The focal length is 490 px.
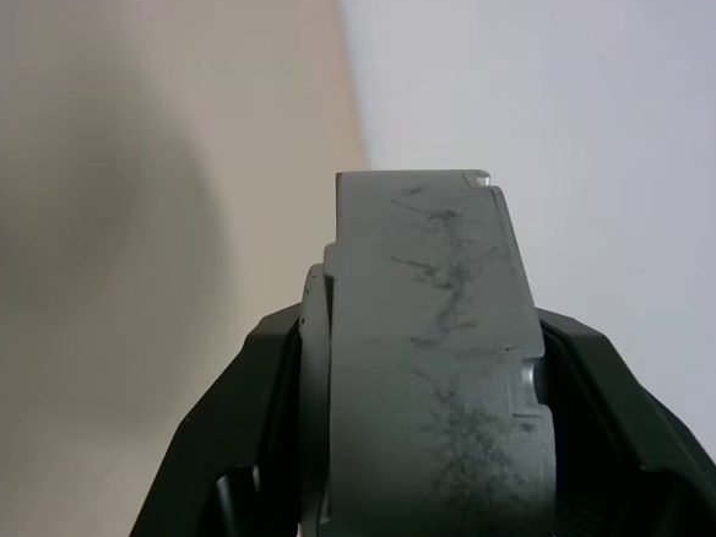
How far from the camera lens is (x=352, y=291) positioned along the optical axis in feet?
0.242

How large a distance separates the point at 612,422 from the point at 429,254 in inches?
1.41

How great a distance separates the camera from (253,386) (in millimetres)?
66

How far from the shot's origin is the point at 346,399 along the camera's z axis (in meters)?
0.064

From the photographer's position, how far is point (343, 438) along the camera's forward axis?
2.44 inches

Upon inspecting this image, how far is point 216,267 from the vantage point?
0.184 m

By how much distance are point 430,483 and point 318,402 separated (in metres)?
0.019

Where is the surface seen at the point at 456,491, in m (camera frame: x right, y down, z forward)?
(0.012, 0.028, 0.059)

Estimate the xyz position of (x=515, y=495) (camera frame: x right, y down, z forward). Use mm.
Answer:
(20, 29, 60)

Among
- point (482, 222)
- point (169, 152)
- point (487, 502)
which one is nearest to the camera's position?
point (487, 502)

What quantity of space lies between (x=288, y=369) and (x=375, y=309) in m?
0.015

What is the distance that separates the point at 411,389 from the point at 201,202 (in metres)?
0.135

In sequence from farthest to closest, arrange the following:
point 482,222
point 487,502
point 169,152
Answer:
point 169,152 > point 482,222 > point 487,502

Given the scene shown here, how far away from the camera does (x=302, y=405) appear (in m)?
0.071

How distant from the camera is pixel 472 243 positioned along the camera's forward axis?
0.265 feet

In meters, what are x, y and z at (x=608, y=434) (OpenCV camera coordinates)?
(0.031, 0.021, 0.059)

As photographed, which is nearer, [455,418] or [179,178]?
[455,418]

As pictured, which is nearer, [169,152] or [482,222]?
[482,222]

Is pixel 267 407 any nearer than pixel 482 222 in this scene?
Yes

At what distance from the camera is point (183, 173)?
0.545 ft

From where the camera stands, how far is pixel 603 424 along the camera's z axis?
0.197 ft

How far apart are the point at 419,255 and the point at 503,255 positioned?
0.54 inches
